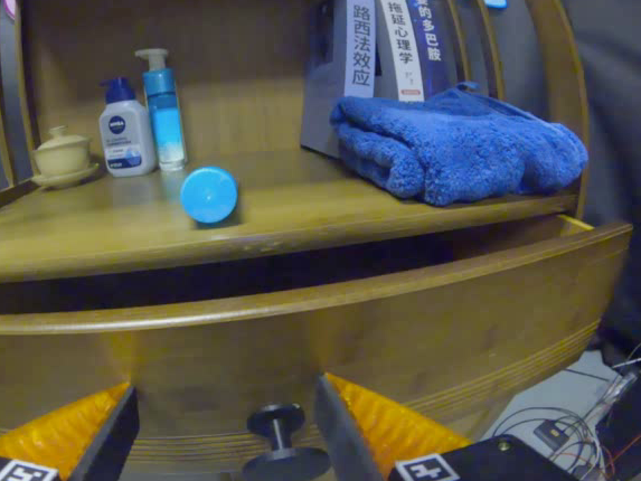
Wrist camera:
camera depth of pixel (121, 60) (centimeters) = 41.1
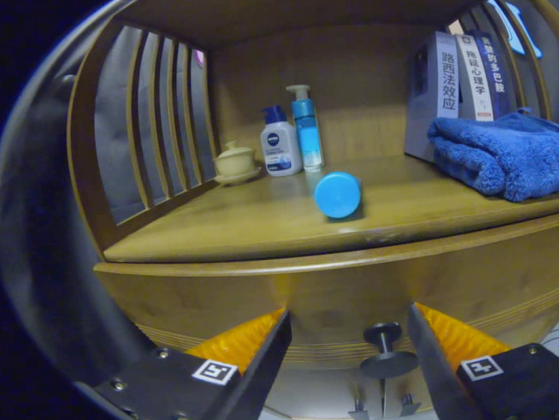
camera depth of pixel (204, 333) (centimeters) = 16.7
